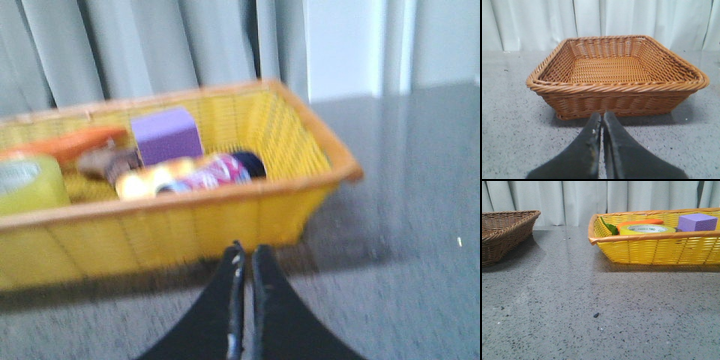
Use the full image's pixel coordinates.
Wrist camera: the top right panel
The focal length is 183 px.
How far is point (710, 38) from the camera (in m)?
0.62
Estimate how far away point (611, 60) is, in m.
0.50
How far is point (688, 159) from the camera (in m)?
0.20
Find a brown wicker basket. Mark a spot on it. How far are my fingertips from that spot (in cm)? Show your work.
Where the fingertips would meet: at (600, 134), depth ≈ 11.6 cm
Brown wicker basket: at (615, 87), depth ≈ 21.9 cm
Ahead = object depth - fingertip depth = 21.9 - 11.6 = 10.3 cm
Right of the fingertips ≈ 1.8 cm
Down from the fingertips ≈ -2.6 cm
Total distance = √(ahead² + right² + down²) = √(10.3² + 1.8² + (-2.6)²) = 10.8 cm
